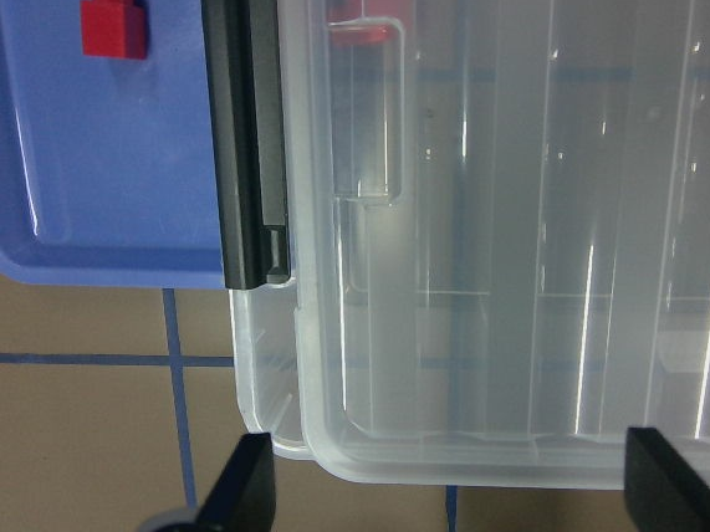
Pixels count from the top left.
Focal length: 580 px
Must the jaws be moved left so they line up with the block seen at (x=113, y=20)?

yes

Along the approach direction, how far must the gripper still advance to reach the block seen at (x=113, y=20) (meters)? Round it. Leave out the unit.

0.26

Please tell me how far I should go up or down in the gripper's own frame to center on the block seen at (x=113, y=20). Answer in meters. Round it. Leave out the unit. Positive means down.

-0.18

